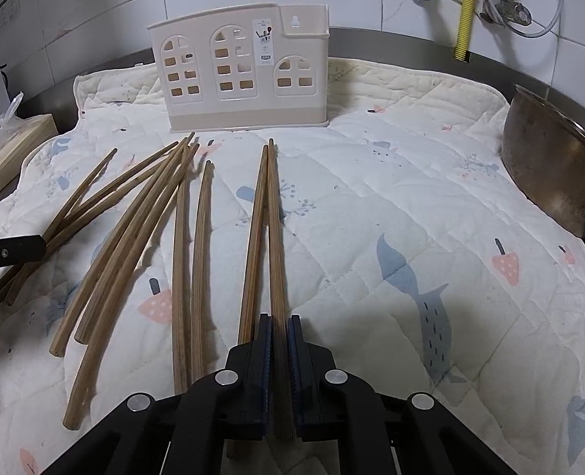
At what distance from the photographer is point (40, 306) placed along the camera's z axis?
0.424 ft

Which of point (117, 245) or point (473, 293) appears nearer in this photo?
point (473, 293)

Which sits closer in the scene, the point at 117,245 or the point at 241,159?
the point at 117,245

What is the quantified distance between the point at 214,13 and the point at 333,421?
316 millimetres

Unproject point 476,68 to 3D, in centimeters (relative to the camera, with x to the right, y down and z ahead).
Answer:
(27.7, -25.5, 29.8)

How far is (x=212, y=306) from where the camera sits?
0.445 ft

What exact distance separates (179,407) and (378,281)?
0.12 meters

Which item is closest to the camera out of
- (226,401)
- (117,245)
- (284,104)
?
(226,401)

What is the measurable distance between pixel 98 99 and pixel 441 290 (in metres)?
0.57

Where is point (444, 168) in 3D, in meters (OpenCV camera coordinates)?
(0.145, -0.067, 0.236)

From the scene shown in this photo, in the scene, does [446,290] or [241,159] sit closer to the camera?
[446,290]

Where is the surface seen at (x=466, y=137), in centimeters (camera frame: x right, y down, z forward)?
(22.6, -13.1, 29.9)

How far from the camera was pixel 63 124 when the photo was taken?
1.431 feet

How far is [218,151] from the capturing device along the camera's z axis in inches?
10.04

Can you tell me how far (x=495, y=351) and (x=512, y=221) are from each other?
0.13m

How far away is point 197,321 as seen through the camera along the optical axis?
125mm

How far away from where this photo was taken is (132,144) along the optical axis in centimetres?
29.9

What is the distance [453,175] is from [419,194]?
0.06 meters

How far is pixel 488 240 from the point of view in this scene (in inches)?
6.51

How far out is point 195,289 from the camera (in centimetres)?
13.9

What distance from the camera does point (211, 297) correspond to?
140 millimetres

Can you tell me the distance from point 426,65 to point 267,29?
0.24 metres

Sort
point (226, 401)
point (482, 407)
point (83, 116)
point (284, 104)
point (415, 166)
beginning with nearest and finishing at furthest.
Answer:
point (226, 401), point (482, 407), point (415, 166), point (284, 104), point (83, 116)
